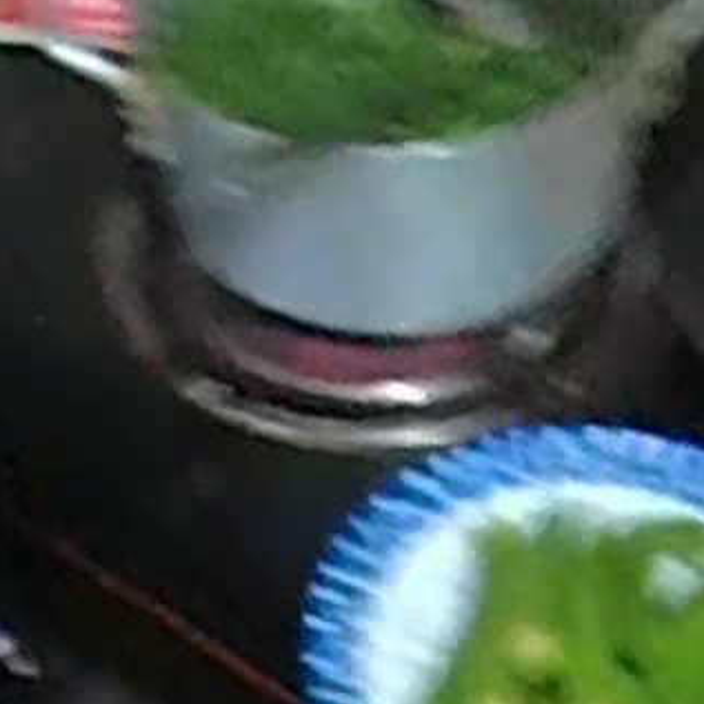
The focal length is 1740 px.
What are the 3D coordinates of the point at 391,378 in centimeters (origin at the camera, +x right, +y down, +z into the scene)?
(1.5, 1.0, 65.3)

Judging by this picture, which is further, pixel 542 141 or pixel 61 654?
pixel 61 654

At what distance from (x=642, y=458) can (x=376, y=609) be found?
111mm

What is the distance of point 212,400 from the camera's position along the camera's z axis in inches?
25.05

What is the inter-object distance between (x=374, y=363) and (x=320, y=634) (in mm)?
141

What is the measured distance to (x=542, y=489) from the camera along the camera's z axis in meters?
0.58

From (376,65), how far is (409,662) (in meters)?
0.22

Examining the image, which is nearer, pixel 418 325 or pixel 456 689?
pixel 456 689

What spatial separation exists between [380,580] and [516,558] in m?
0.04

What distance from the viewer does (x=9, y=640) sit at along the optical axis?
24.09 inches

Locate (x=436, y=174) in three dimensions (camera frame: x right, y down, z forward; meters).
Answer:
(0.026, -0.053, 0.537)

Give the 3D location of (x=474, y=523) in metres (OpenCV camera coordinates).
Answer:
(0.040, 0.056, 0.571)

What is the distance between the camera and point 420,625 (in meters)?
0.55

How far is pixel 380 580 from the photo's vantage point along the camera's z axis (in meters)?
0.56

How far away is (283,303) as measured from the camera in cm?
60.1

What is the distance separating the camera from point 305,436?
2.086 feet

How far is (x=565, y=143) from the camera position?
0.54 meters

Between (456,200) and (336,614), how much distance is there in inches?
5.29

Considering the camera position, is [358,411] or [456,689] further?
[358,411]

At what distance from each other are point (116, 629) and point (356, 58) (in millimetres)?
219

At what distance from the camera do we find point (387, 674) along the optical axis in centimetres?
53.2
